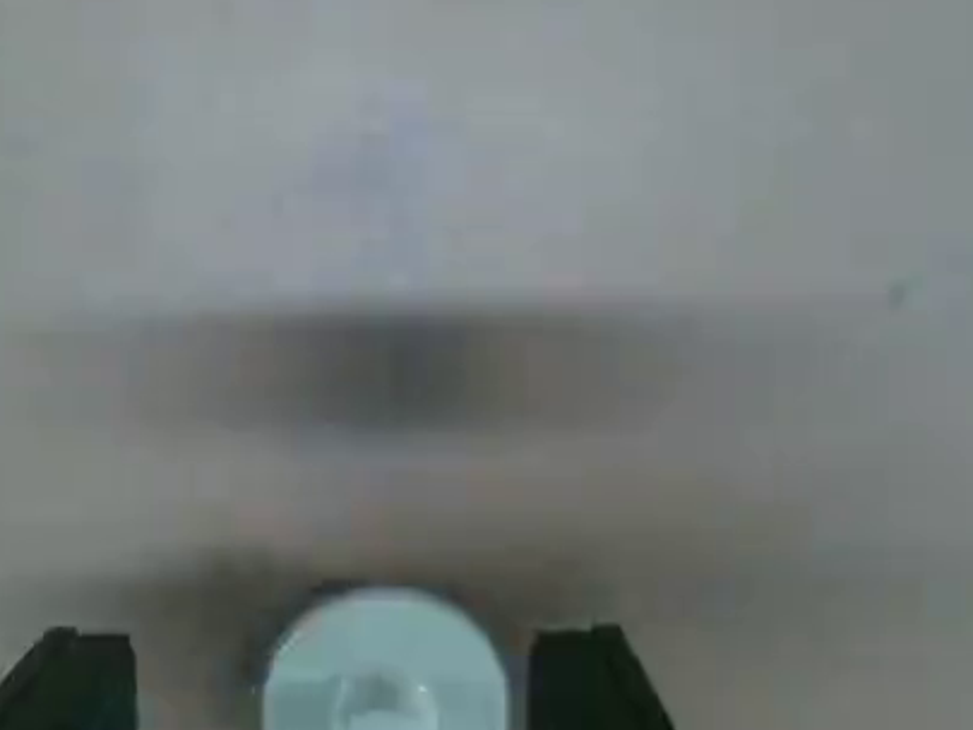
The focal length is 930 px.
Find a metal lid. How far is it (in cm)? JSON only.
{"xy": [383, 709], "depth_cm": 23.3}
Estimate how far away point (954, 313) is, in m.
0.223
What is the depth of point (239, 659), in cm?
23.6
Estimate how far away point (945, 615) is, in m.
0.232
